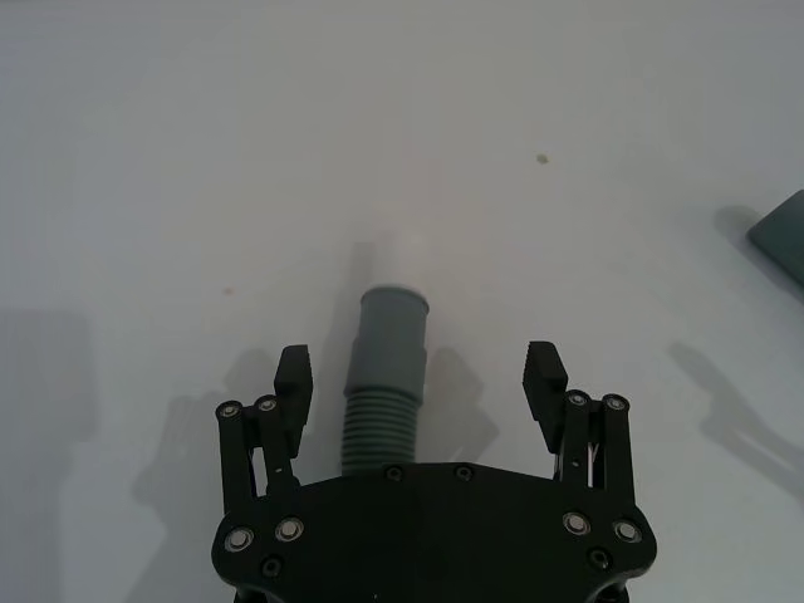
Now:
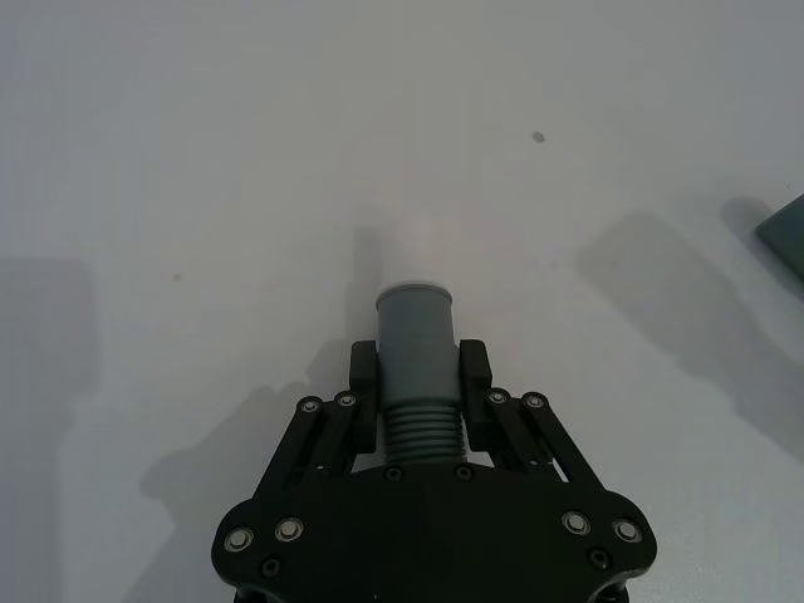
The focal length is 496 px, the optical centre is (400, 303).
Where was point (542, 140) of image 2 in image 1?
[545, 161]
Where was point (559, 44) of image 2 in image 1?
[555, 81]
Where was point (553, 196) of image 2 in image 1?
[558, 210]
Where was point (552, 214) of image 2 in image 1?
[557, 225]
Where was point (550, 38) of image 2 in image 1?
[547, 76]
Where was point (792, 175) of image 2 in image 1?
[772, 183]
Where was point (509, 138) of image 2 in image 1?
[516, 162]
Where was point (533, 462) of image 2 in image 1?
on the gripper
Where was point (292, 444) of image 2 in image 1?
on the gripper
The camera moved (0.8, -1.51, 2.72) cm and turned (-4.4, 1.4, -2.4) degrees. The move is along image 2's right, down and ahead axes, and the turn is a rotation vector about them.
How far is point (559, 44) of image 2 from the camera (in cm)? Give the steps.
Match in image 1: (555, 81)
Lens distortion: small
With the camera's turn undone = (555, 81) rotated by (4.4, -1.4, 2.4) degrees = (558, 42)
Parallax in y = 42 - 44 = -2 px, too small to triangulate
Estimated depth ≈ 24.2 cm
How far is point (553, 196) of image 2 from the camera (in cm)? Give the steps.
Match in image 1: (558, 210)
Lens distortion: small
With the camera's turn undone = (558, 210) rotated by (4.4, -1.4, 2.4) degrees = (552, 177)
Parallax in y = 177 - 196 = -19 px
Pixels from centre = 177 - 303 = -126 px
Depth = (focal length × move down - pixels from centre × move ahead) / parallax = (496 × (-1.51) - (-126) × 2.72) / (-19) = (-748.96 - (-342.72)) / (-19) = -406.24 / (-19) = 21.4 cm
